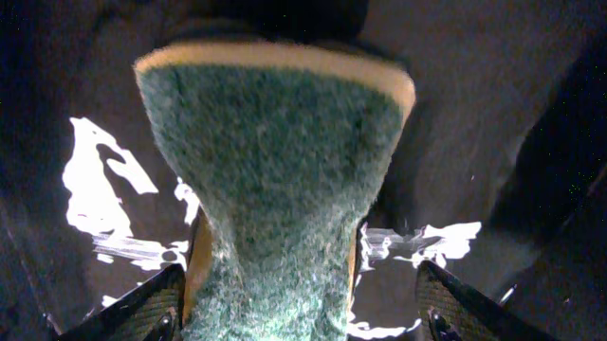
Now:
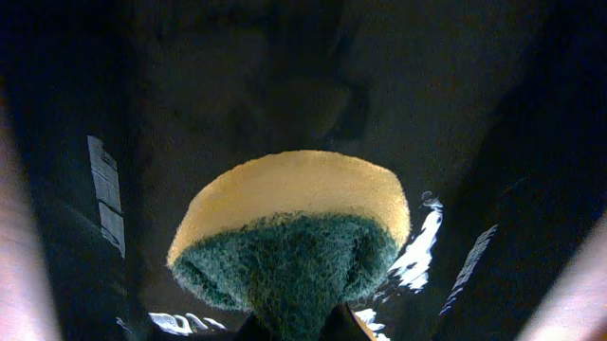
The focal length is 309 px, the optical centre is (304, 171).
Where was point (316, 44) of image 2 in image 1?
out of view
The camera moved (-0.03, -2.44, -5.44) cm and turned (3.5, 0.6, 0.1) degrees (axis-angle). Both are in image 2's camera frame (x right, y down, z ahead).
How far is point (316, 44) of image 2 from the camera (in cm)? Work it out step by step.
Match in image 1: out of view, so can't triangulate
Depth ≈ 11.1 cm
